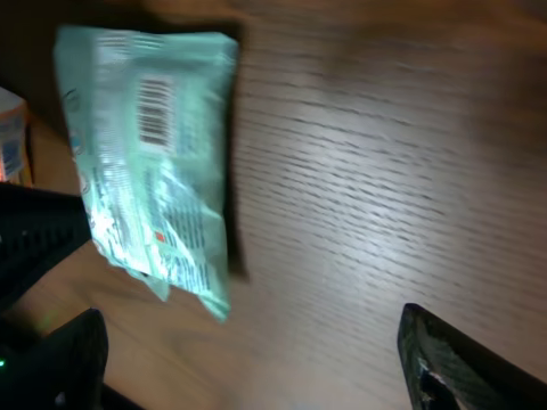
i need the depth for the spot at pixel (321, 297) 177 millimetres
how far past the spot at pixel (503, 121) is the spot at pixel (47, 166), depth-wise 116 millimetres
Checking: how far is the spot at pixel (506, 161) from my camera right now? 114 millimetres
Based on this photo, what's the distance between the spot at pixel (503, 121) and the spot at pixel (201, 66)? 99 millimetres
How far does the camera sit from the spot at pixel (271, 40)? 125 millimetres
